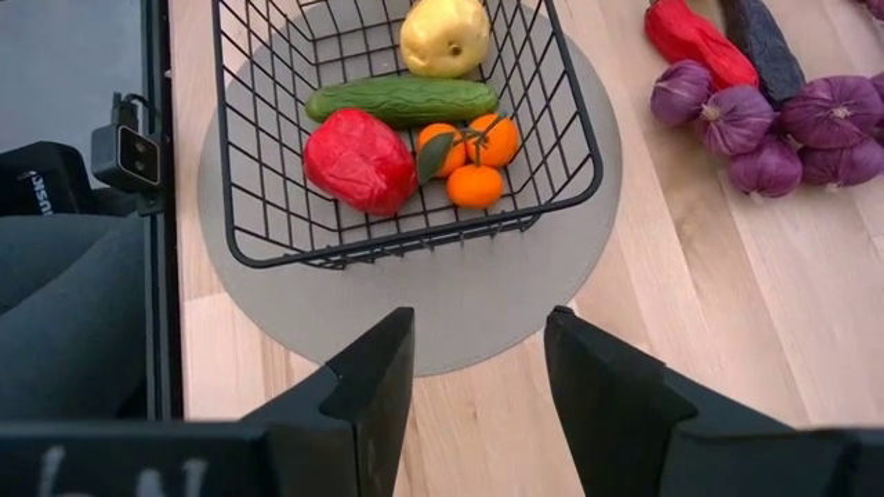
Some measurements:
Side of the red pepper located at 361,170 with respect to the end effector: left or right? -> In this image, the red pepper located at 361,170 sits on the gripper's left.
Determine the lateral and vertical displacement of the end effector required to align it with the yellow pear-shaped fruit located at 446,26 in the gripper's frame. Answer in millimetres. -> The alignment correction needed for the yellow pear-shaped fruit located at 446,26 in the gripper's frame is 6mm to the left and 96mm up.
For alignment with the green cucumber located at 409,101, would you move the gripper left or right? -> Measured against the claw, the green cucumber located at 409,101 lies left.
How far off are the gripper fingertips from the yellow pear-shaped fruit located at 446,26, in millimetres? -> The gap from the gripper tips to the yellow pear-shaped fruit located at 446,26 is around 319mm.
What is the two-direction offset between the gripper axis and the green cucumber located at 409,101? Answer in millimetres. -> In the gripper frame, pointing the fingers straight at the green cucumber located at 409,101 calls for a shift of 36mm to the left and 39mm up.
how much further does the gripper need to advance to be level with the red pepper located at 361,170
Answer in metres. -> The approach-axis offset between the TCP and the red pepper located at 361,170 is 0.226m.
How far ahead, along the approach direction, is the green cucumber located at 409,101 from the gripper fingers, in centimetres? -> Along where the gripper points, the separation between its tips and the green cucumber located at 409,101 is 28.5cm.
